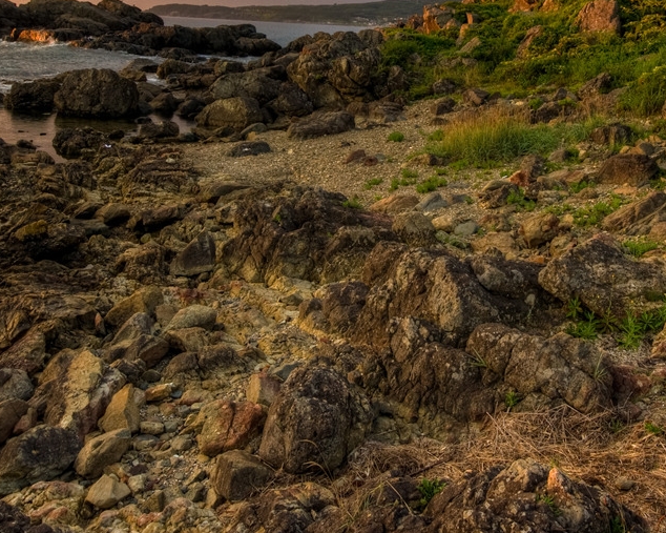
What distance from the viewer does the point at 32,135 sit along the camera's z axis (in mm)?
30923

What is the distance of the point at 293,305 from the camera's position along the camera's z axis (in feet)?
35.3

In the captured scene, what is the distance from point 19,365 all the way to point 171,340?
2.32m

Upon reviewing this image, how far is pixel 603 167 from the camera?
1423 cm

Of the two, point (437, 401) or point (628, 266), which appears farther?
point (628, 266)

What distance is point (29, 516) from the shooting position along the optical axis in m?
6.61

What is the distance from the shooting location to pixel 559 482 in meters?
4.91

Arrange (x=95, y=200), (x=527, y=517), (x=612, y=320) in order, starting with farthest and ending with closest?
(x=95, y=200), (x=612, y=320), (x=527, y=517)

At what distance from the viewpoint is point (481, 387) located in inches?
297

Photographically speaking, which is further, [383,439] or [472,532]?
[383,439]

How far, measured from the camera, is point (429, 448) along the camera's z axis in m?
6.80

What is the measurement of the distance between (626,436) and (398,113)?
22763 millimetres

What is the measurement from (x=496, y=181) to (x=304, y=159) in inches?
344

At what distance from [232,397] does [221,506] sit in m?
1.97

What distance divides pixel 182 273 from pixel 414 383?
680 cm

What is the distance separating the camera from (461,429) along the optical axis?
23.9 ft

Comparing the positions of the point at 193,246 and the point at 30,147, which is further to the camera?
the point at 30,147

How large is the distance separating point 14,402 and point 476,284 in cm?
606

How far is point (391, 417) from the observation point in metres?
7.60

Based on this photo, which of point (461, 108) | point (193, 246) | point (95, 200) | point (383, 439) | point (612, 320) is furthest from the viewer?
point (461, 108)

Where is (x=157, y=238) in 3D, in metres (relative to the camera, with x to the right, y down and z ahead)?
(-4.15, -0.70, 15.57)

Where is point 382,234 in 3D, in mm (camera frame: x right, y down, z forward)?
(864, -599, 11924)

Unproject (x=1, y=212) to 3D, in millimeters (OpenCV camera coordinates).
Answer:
(-9494, -1553, 18548)
